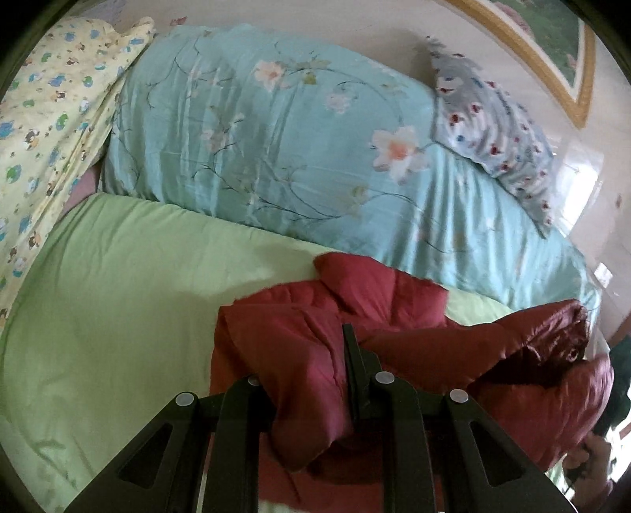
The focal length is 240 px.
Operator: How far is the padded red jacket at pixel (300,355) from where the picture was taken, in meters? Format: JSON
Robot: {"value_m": 0.083}
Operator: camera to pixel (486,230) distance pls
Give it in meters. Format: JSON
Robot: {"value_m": 0.548}
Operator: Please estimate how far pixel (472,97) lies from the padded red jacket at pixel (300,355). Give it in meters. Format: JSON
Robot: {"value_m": 0.617}
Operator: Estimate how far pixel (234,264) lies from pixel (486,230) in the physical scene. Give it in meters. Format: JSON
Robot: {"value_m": 0.621}
